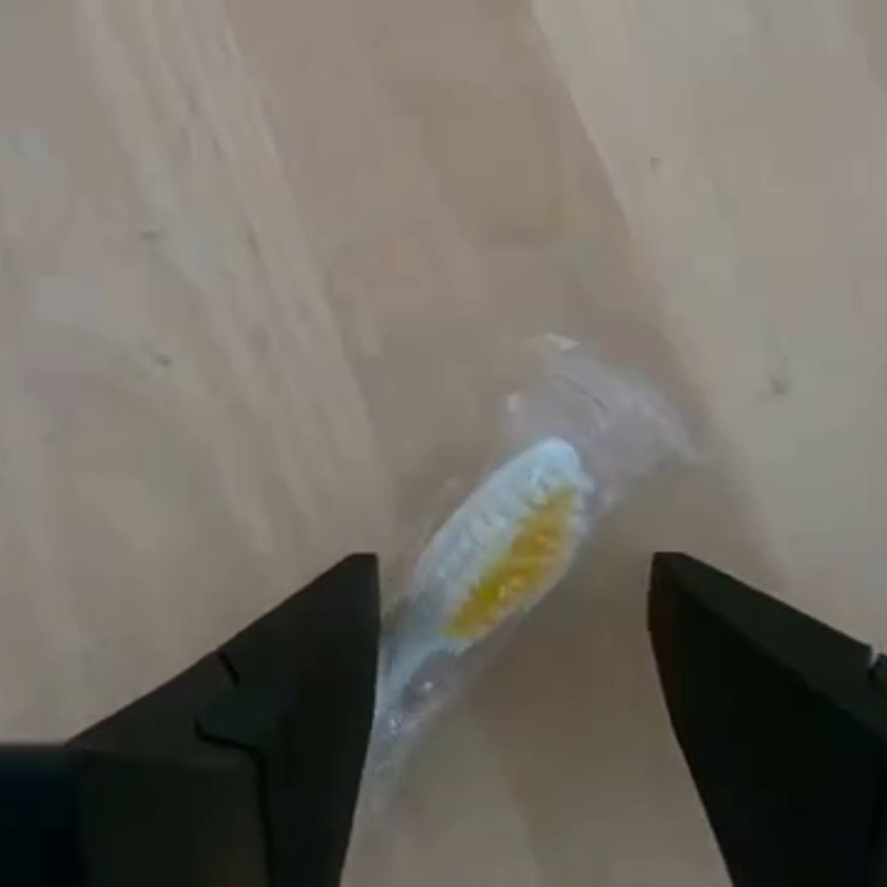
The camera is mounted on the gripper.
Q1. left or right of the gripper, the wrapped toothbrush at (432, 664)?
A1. left

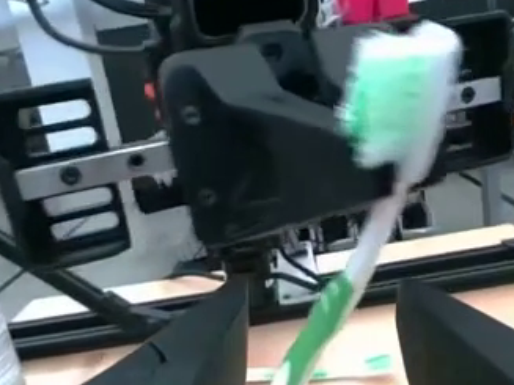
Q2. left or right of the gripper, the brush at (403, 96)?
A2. right

